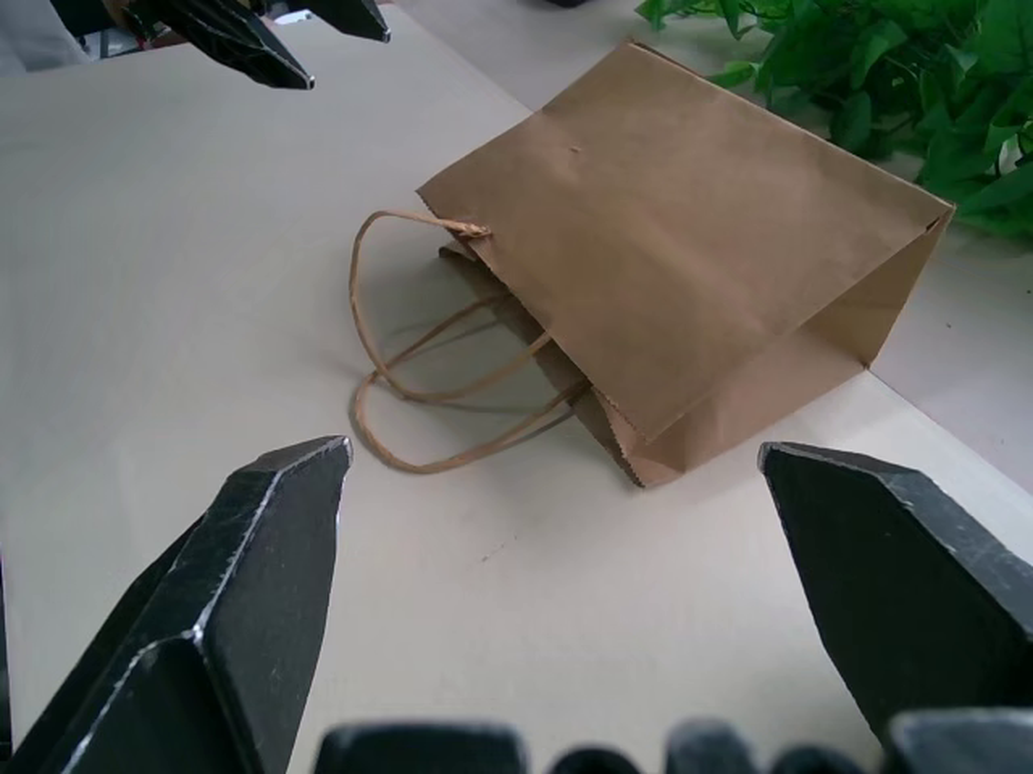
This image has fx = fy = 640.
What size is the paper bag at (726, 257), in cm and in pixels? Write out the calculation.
Actual size ≈ 19.6 cm
Edge pixels: (592, 71), (823, 392)
Size in pixels = sqrt((823 - 592)^2 + (392 - 71)^2) = 395 px
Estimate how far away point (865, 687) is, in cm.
7.6
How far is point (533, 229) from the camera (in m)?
0.292
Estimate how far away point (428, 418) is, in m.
0.278
